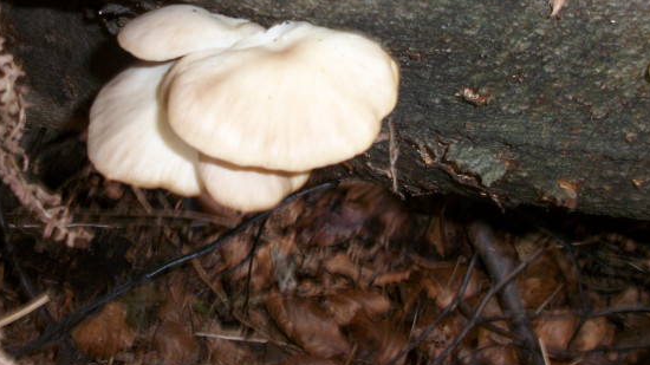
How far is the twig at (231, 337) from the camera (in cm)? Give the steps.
Edge pixels: (195, 333), (268, 341)
True span ≈ 4.9 cm
Span in the image = √((268 - 195)² + (341 - 333)²) = 73 px
Focal length ≈ 960 px
Depth = focal length × true span / span in the image = 960 × 4.9 / 73 = 64.4 cm
